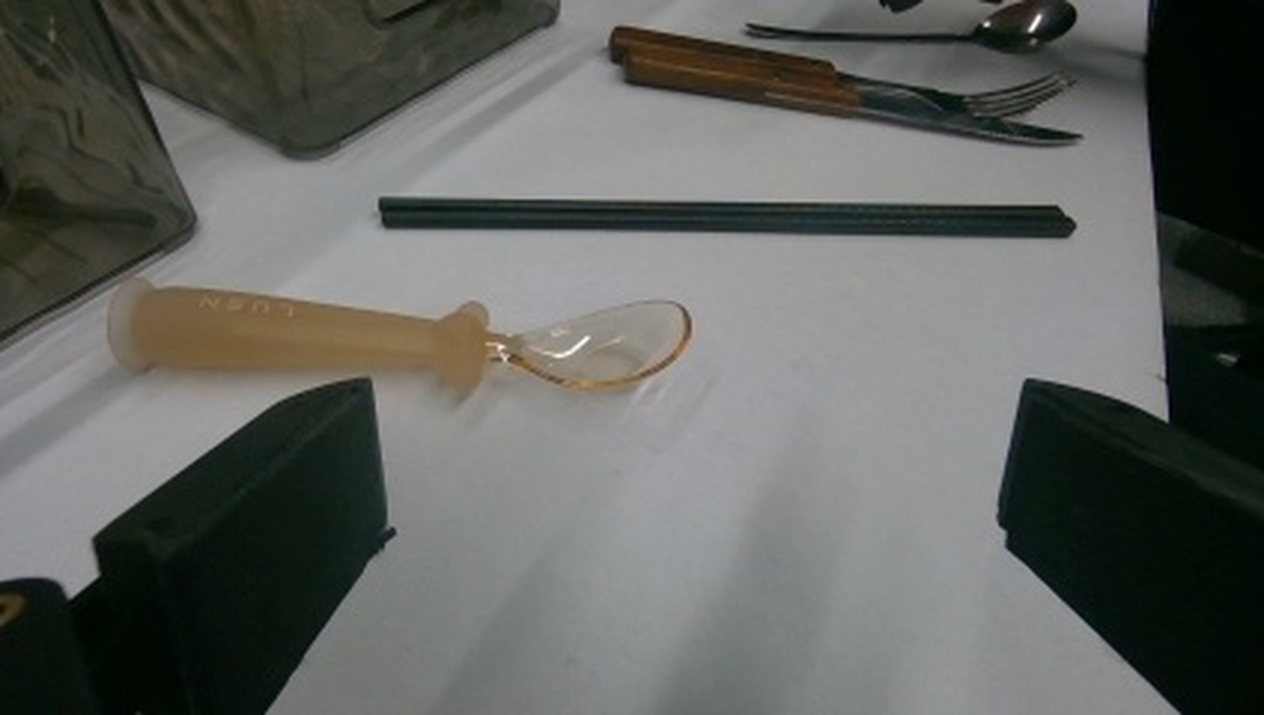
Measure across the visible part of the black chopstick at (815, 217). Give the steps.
True size ≈ 23.4 cm
Edges: (379, 211), (1071, 222)
Size in pixels = √((1071 − 379)² + (222 − 211)²) = 692 px
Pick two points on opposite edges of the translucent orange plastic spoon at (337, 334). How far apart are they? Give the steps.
True size ≈ 13.0 cm
Edges: (108, 325), (683, 350)
Size in pixels = √((683 − 108)² + (350 − 325)²) = 576 px
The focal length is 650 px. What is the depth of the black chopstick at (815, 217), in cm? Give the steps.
Distance from the camera = focal length × true size ÷ size in pixels = 650 × 23.4 ÷ 692 = 22.0 cm
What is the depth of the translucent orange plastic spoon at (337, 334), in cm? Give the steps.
Distance from the camera = focal length × true size ÷ size in pixels = 650 × 13.0 ÷ 576 = 14.7 cm
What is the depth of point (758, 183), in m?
0.23
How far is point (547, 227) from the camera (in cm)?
19.7
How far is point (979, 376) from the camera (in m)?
0.18
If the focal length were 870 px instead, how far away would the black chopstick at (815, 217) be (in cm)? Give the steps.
Distance from the camera = focal length × true size ÷ size in pixels = 870 × 23.4 ÷ 692 = 29.4 cm
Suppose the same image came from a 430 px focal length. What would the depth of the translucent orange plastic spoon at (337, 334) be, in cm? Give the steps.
Distance from the camera = focal length × true size ÷ size in pixels = 430 × 13.0 ÷ 576 = 9.7 cm
